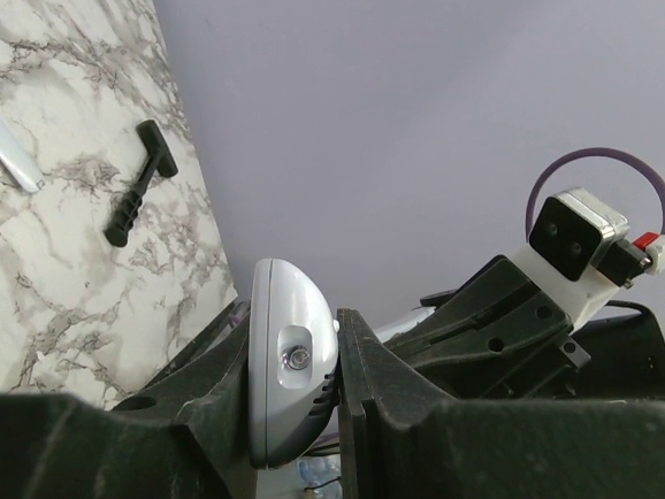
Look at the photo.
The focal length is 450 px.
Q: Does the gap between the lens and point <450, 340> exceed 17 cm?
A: Yes.
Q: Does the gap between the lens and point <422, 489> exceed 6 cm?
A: No.
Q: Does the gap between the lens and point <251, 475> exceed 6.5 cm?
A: Yes.
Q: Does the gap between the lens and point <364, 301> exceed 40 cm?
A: Yes.
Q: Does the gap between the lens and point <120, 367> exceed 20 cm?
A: Yes.
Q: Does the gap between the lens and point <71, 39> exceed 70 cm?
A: No.
